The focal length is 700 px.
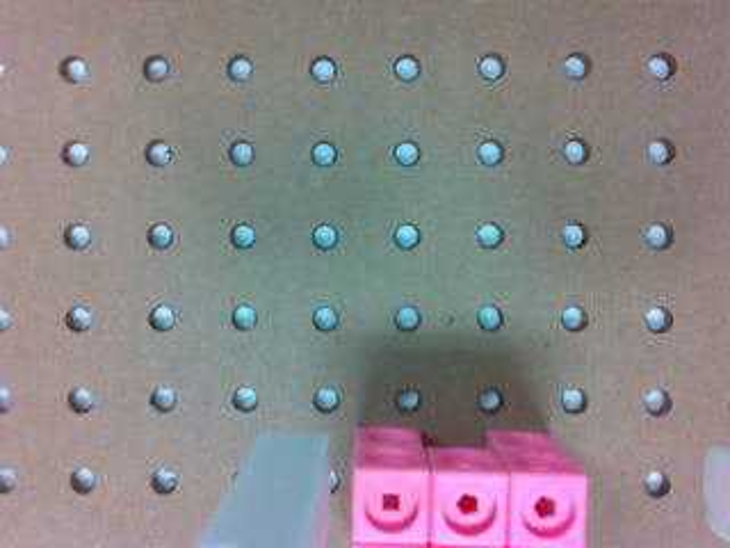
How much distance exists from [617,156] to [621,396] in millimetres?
69

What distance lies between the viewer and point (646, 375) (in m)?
0.204

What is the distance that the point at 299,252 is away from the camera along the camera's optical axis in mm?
204

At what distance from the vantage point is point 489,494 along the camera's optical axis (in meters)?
0.166

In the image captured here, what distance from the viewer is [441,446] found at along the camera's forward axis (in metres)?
0.205

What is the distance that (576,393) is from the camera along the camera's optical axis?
0.679ft

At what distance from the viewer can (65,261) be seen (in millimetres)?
206

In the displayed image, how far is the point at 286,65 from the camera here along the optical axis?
0.666 feet

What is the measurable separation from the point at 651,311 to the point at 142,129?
0.515ft

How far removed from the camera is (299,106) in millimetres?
203

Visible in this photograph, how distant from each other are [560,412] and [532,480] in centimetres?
4.3

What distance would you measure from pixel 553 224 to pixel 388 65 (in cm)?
6.6

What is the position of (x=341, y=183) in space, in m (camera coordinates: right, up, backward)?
(-0.007, 0.026, -0.204)

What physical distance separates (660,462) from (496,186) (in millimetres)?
93

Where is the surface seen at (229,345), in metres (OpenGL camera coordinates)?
(-0.040, -0.022, -0.206)

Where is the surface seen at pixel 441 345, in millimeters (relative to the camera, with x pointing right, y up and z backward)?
(22, -21, -204)

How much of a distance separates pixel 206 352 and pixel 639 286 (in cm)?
12.7

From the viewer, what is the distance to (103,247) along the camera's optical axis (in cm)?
20.5
